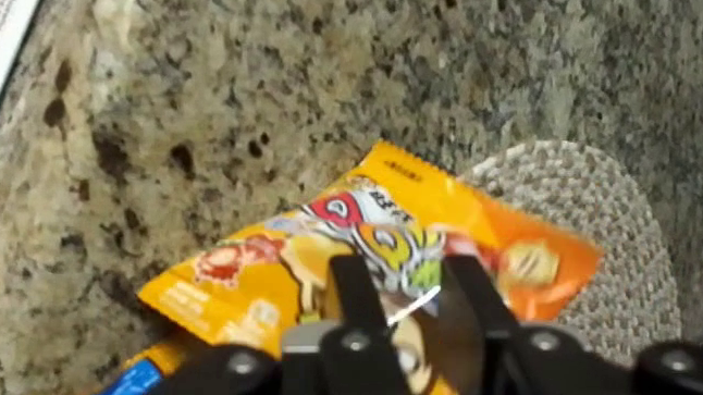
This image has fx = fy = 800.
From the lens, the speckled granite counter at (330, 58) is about 11 in away.
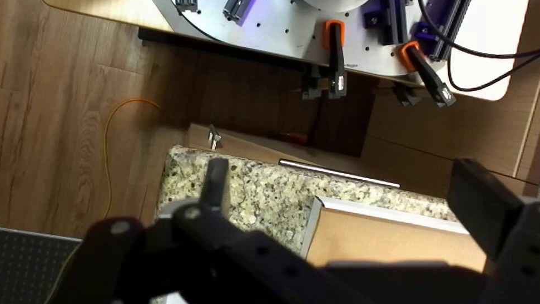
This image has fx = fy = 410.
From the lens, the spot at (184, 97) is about 50 in away.
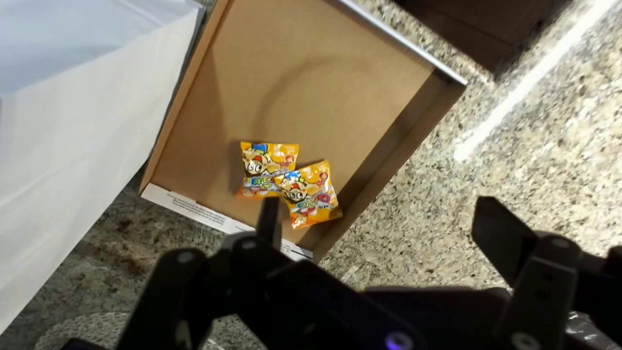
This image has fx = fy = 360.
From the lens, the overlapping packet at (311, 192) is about 23 in away.
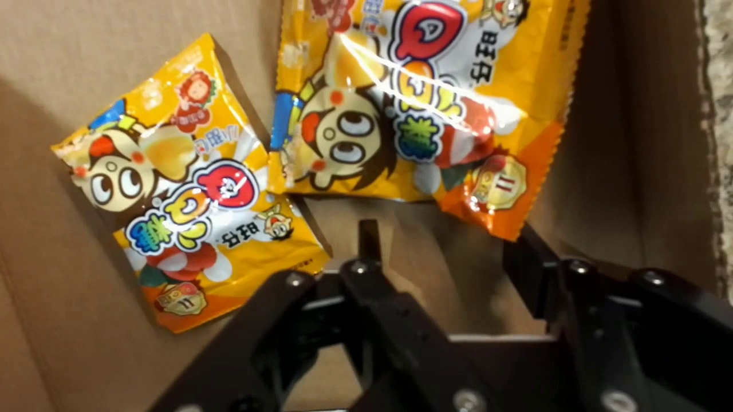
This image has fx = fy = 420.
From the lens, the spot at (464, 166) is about 6 in away.
